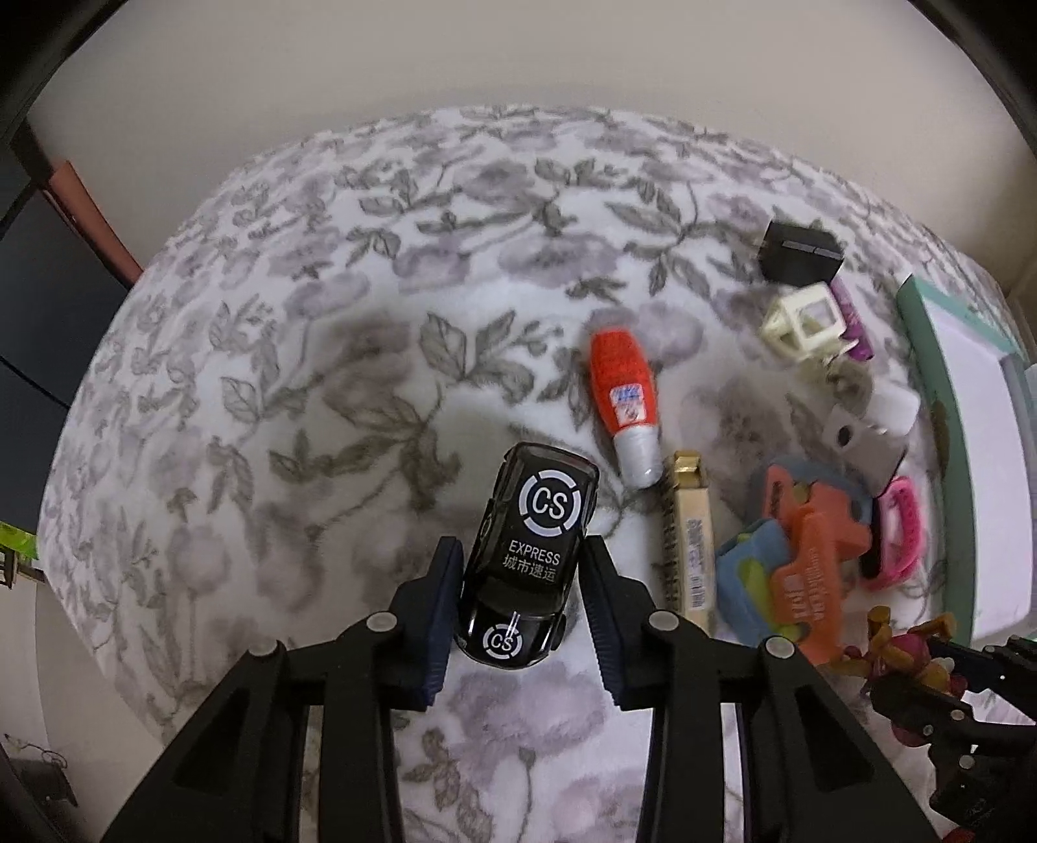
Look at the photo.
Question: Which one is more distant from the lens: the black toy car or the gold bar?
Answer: gold bar

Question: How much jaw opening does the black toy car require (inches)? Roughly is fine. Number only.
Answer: 1

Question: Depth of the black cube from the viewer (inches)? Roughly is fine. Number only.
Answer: 7

